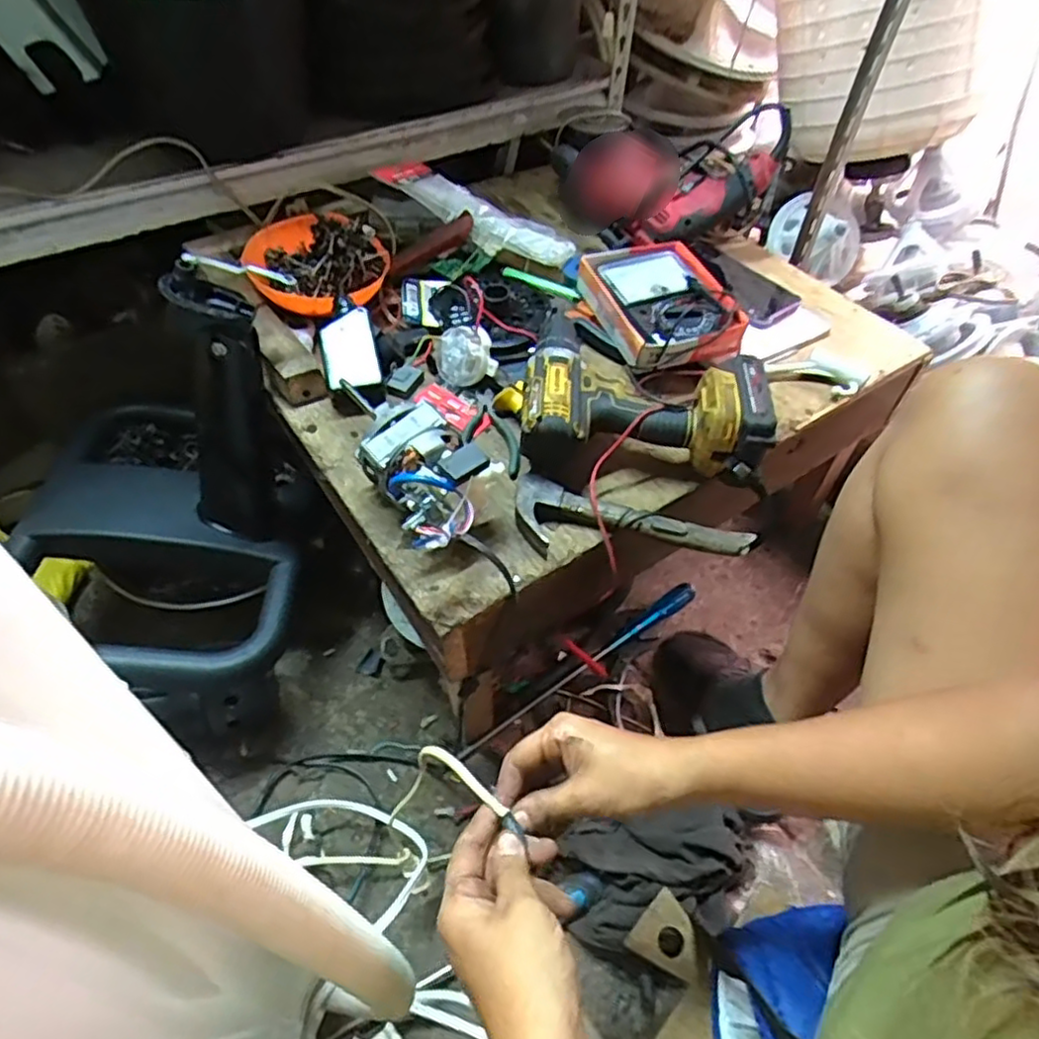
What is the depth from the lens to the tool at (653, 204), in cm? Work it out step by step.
Edge pixels: (563, 171), (762, 194)
Physical size parallel to the image plane ≈ 25.7 cm
Size in pixels = √((762 − 563)² + (194 − 171)²) = 200 px
Focal length ≈ 680 px
Depth = focal length × physical size / size in pixels = 680 × 25.7 / 200 = 87.4 cm
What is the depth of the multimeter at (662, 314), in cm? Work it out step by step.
Edge pixels: (583, 303), (736, 303)
Physical size parallel to the image plane ≈ 16.7 cm
Size in pixels = 736 − 583 = 153 px
Depth = focal length × physical size / size in pixels = 680 × 16.7 / 153 = 74.2 cm
